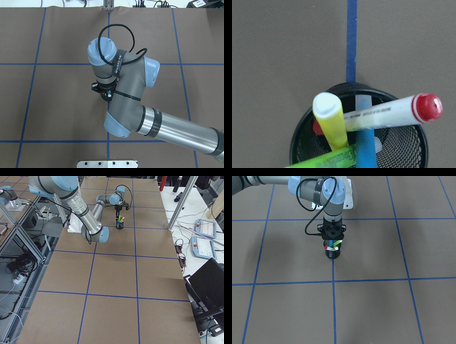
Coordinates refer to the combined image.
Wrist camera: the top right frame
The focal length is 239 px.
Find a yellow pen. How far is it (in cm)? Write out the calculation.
Pixel: (329, 119)
Edge pixels: (317, 123), (343, 119)
Span in pixels = sqrt((343 - 317)^2 + (123 - 119)^2) = 26 px
Real span ≈ 1.5 cm
Distance = focal length * real span / span in pixels = 239 * 1.5 / 26 = 13.8 cm
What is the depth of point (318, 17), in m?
0.237
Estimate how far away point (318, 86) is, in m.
0.243
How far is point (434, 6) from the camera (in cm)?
24.2
